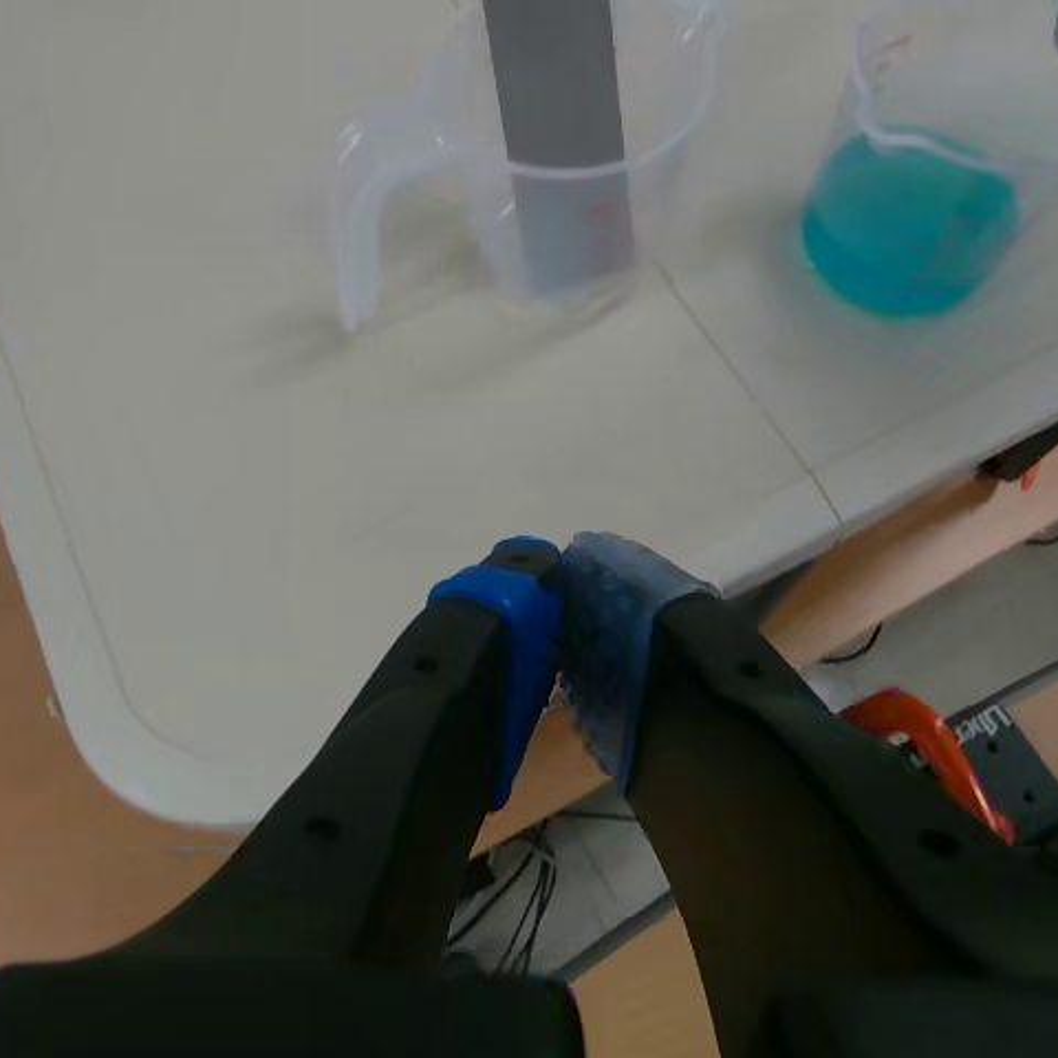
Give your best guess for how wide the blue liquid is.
69 mm

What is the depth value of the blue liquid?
299 mm

